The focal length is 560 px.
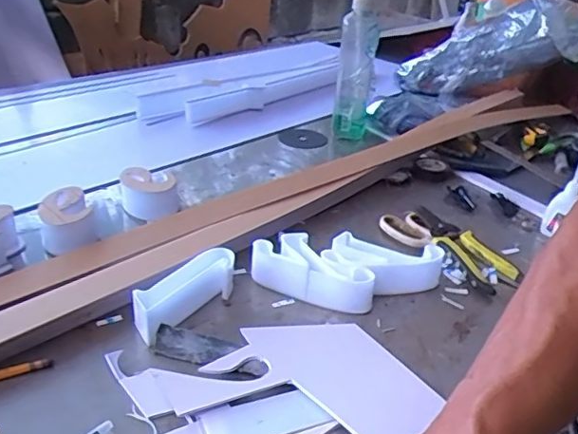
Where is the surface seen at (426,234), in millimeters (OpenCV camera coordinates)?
(178, 22, 726)

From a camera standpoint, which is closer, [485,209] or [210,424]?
[210,424]

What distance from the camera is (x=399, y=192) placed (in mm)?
861

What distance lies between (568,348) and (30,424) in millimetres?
388

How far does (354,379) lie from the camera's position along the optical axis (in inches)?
19.57

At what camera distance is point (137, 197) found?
0.70 meters

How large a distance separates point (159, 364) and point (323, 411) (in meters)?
0.15

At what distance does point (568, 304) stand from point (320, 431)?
0.23 metres

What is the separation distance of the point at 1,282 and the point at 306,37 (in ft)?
8.12

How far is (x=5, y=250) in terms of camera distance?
624mm

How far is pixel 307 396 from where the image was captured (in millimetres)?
478

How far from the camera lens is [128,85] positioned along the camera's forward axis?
1206 millimetres

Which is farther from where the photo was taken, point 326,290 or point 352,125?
point 352,125

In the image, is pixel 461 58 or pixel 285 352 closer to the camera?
pixel 285 352

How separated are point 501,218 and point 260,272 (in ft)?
1.28

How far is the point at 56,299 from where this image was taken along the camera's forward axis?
0.54 metres

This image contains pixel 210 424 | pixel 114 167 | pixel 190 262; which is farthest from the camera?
pixel 114 167

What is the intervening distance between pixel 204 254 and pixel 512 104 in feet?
2.63

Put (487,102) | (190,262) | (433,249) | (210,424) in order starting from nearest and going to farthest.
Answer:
(210,424) < (190,262) < (433,249) < (487,102)

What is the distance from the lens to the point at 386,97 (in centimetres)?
131.4

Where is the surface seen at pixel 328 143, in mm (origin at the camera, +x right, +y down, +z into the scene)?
(73, -135, 1029)

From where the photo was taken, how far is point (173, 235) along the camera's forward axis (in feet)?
2.15

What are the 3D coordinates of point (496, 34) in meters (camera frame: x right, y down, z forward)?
(0.440, -0.386, 1.191)
